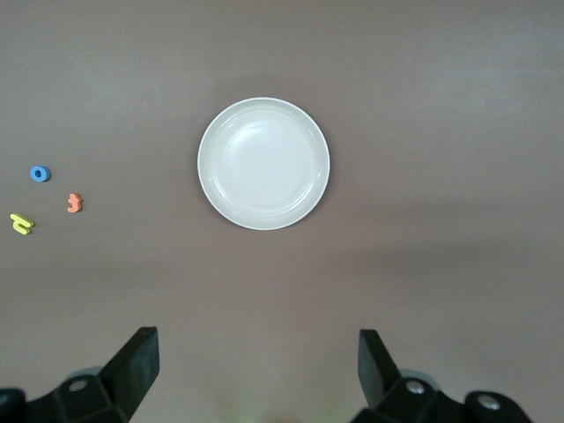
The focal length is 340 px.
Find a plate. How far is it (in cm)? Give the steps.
Pixel: (263, 154)
Endpoints: (197, 163), (329, 163)
Size in pixels = 329 - 197 = 132 px
Actual size ≈ 19.8 cm
Depth = focal length · actual size / size in pixels = 340 · 19.8 / 132 = 51.0 cm
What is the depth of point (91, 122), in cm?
52.1
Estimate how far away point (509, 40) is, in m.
0.496
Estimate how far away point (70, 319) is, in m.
0.597
